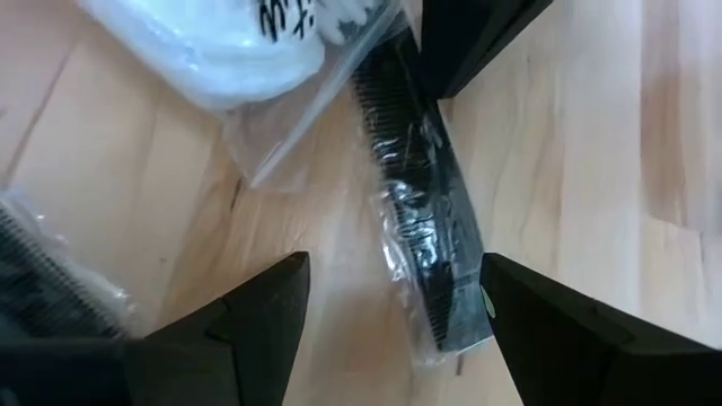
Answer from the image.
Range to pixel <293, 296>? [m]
0.088

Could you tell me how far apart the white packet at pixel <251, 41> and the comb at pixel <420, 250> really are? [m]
0.082

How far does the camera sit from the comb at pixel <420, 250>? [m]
0.125

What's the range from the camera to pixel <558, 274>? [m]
0.141

